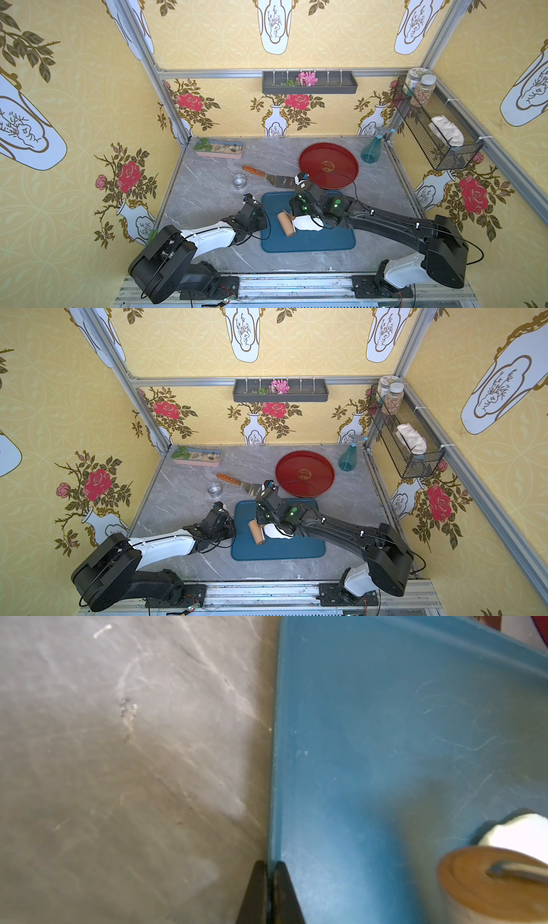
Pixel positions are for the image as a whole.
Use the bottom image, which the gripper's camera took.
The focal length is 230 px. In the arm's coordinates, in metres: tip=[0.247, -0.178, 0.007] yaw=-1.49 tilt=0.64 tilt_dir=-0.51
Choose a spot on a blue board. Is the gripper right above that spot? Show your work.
Blue board: at (398, 704)
Where the gripper would land: (264, 872)
Offset right in the picture: about 0.079 m
Offset up in the picture: about 0.072 m
Picture right, in the arm's axes = (cos(yaw), sin(yaw)) = (cos(-1.49), sin(-1.49)) = (0.081, -0.997)
Picture up, in the arm's axes = (-sin(yaw), cos(yaw)) = (0.997, 0.081)
Move = offset right * picture right + offset up * picture up = 0.079 * (0.081, -0.997) + 0.072 * (0.997, 0.081) = (0.078, -0.073) m
Goal = tip + move = (0.247, -0.178) + (0.078, -0.073) = (0.325, -0.251) m
Length of the move = sqrt(0.078^2 + (-0.073)^2) = 0.107 m
Lined up (within 0.02 m)? 0.107 >= 0.02, so no
